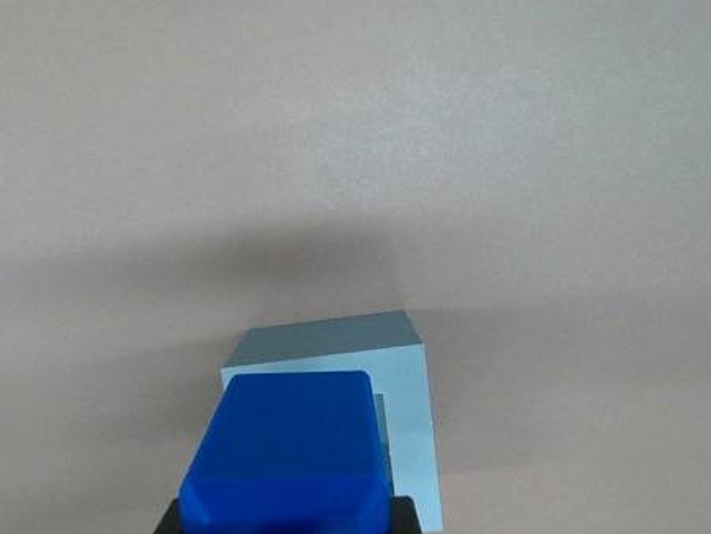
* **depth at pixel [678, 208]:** 34 centimeters
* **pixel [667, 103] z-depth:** 34 centimeters
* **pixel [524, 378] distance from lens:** 35 centimeters
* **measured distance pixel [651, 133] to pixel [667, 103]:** 2 centimeters
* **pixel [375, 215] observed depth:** 34 centimeters
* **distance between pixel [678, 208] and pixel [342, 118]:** 19 centimeters
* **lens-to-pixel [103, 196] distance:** 33 centimeters
